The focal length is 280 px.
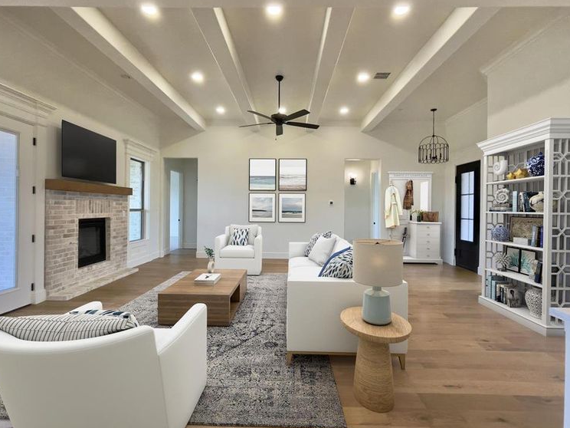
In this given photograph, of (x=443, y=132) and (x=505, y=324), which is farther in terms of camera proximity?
(x=443, y=132)

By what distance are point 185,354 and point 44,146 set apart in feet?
12.0

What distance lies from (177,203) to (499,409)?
7914 millimetres

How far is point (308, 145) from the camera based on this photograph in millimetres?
6629

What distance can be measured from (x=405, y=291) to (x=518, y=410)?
917 millimetres

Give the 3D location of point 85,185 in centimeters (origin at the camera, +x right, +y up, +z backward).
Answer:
(-293, 42, -407)

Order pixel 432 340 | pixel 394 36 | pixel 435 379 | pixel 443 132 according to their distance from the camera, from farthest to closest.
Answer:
pixel 443 132 > pixel 394 36 > pixel 432 340 > pixel 435 379

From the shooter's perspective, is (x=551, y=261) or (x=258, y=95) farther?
(x=258, y=95)

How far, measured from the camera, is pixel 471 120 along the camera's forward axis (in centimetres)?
551

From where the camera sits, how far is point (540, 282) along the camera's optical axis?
296 cm

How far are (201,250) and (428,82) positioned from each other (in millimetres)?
5710

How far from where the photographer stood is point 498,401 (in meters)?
1.83

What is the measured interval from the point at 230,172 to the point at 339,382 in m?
5.44

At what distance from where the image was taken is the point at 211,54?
142 inches

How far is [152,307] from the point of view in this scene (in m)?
3.34

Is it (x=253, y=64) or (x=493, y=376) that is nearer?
(x=493, y=376)

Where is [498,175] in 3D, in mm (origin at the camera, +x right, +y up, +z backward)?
(2693, 490, -3493)

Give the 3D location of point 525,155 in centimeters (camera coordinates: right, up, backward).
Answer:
(295, 72, -339)

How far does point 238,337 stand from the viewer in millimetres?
2611

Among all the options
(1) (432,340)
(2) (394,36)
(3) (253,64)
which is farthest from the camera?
(3) (253,64)

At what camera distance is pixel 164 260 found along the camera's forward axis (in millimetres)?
6348

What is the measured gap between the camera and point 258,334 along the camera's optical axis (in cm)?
269

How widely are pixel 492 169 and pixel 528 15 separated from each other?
1694mm
